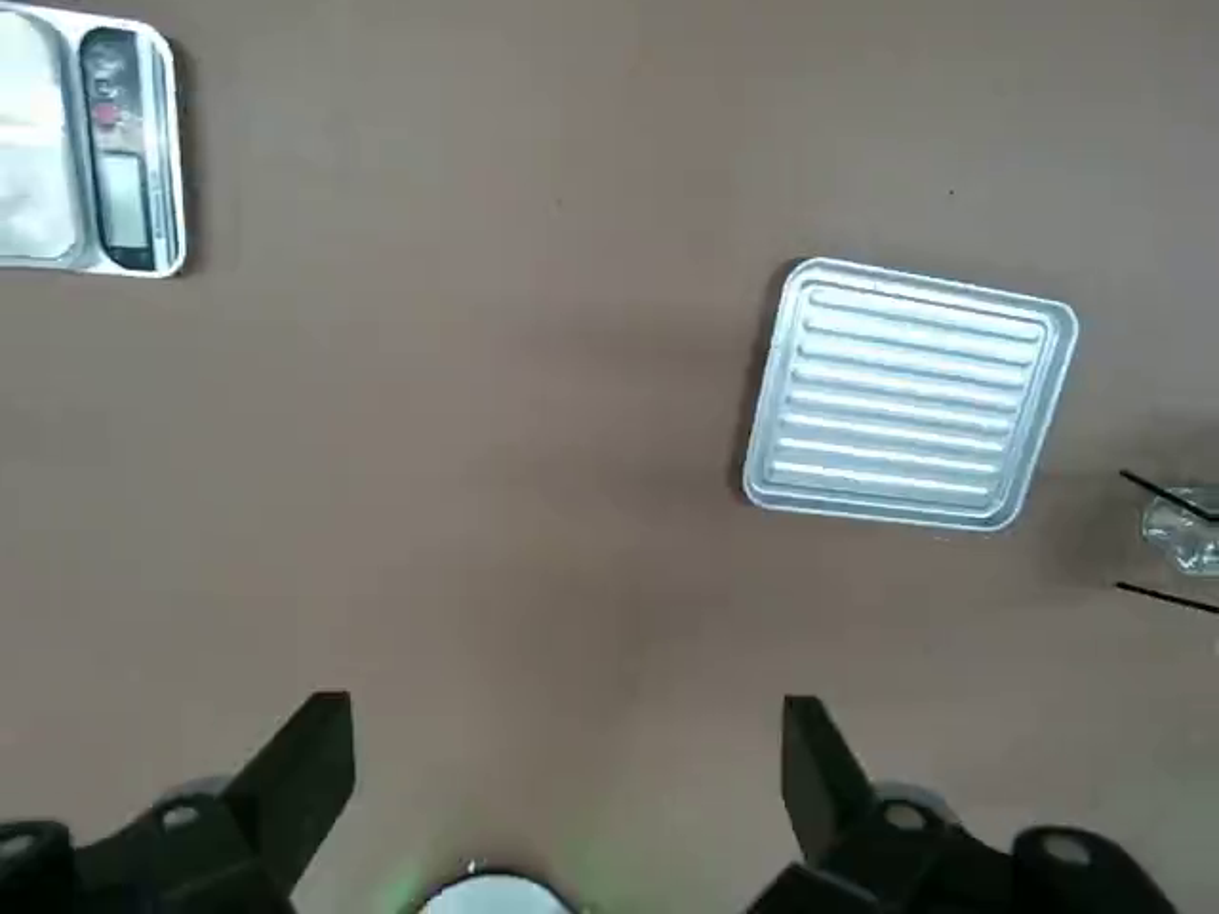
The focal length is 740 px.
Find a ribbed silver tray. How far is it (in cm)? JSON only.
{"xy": [907, 398], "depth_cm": 60.2}
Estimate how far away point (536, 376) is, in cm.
55.5
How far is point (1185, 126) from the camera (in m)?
0.569
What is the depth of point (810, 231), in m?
0.552
